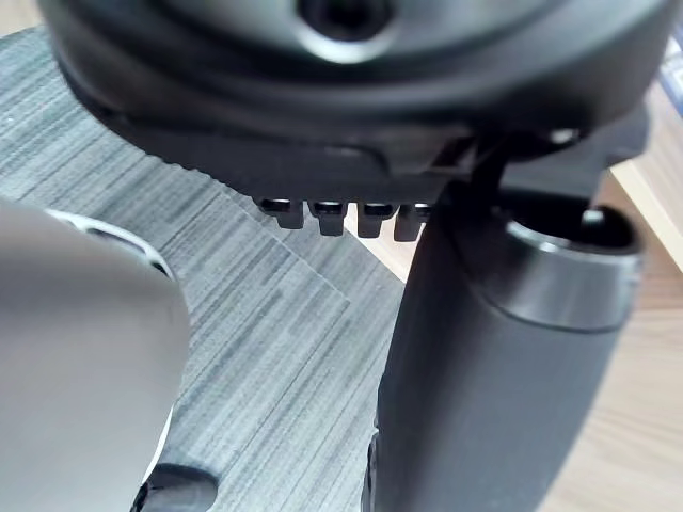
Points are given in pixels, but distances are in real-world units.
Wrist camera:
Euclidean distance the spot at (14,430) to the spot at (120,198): 53 cm
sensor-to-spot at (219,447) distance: 54 cm
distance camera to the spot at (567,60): 4 cm
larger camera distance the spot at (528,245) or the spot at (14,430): The spot at (14,430)
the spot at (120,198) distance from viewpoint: 51 cm
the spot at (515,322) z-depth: 5 cm
